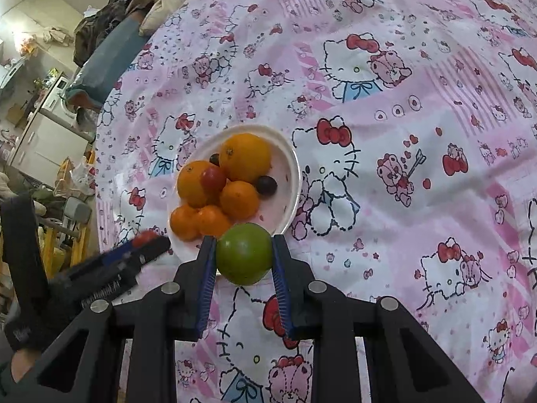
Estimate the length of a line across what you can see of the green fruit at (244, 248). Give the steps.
Actual size: about 3.2 cm
Endpoints: (244, 223), (244, 285)
Size in pixels = 285 - 223 = 62 px
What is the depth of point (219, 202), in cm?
28.3
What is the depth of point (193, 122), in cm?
40.3
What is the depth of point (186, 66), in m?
0.442
